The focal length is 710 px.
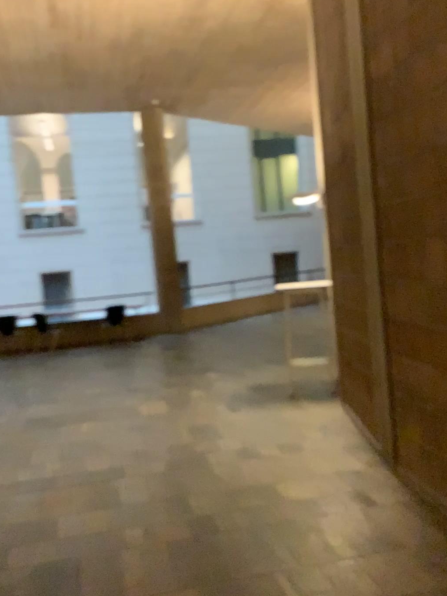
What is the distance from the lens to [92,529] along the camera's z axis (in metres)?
4.18

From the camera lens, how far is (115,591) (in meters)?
3.38

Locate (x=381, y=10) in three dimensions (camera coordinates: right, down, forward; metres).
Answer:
(0.95, -1.74, 4.24)

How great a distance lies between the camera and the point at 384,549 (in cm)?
358

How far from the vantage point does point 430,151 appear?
3.74 meters

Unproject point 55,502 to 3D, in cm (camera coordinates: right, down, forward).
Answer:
(-109, 134, 466)

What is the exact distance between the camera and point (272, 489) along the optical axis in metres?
4.57

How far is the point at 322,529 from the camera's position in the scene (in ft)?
12.7

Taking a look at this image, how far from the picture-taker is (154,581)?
136 inches

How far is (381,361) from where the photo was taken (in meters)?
4.84

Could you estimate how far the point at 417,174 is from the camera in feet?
12.9

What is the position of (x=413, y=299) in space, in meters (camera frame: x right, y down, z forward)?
(1.13, 0.01, 4.18)
